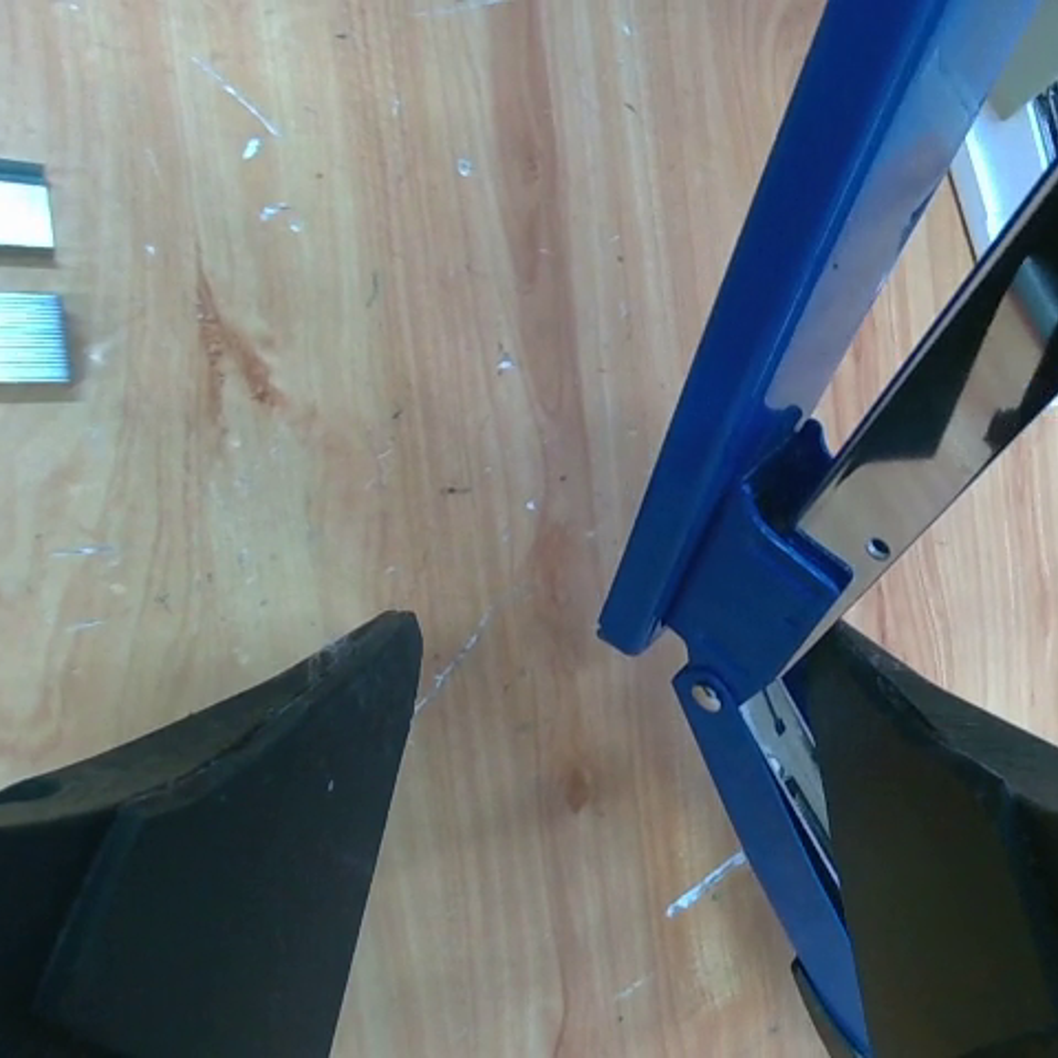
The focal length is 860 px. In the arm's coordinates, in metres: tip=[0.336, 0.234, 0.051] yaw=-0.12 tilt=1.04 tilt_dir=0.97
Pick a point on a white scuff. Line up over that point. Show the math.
White scuff: at (713, 880)
Going straight down, the gripper lands at: (608, 636)
Gap right in the picture ≈ 0.057 m
Gap up in the picture ≈ -0.069 m
Picture right, in the arm's axes = (cos(yaw), sin(yaw)) = (cos(-0.12), sin(-0.12)) = (0.993, -0.120)
Picture up, in the arm's axes = (-sin(yaw), cos(yaw)) = (0.120, 0.993)
Move = gap right × picture right + gap up × picture up = 0.057 × (0.993, -0.120) + (-0.069) × (0.120, 0.993) = (0.048, -0.075) m
New position = tip + move = (0.336, 0.234) + (0.048, -0.075) = (0.384, 0.159) m
Length of the move = √(0.048² + (-0.075)²) = 0.089 m
Lined up before the move (within 0.02 m)? 0.089 ≥ 0.02, so no
